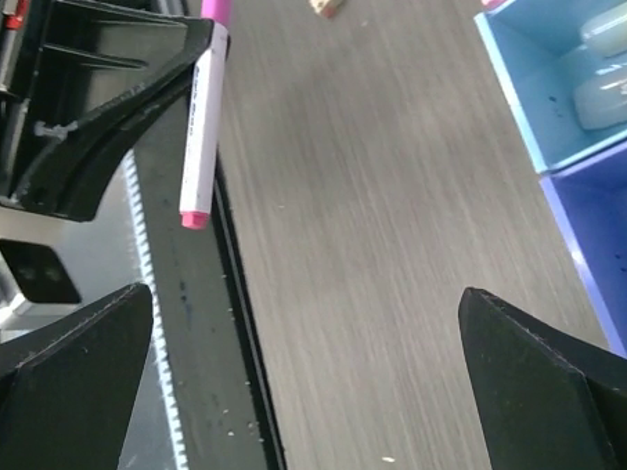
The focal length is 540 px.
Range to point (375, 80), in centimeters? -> Close to 35.7 centimeters.
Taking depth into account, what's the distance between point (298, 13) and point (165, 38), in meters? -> 0.193 meters
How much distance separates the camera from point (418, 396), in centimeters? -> 32.6 centimeters from the camera.
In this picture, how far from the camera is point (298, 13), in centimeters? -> Roughly 41.0 centimeters from the viewpoint.
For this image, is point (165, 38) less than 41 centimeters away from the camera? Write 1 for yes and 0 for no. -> 1
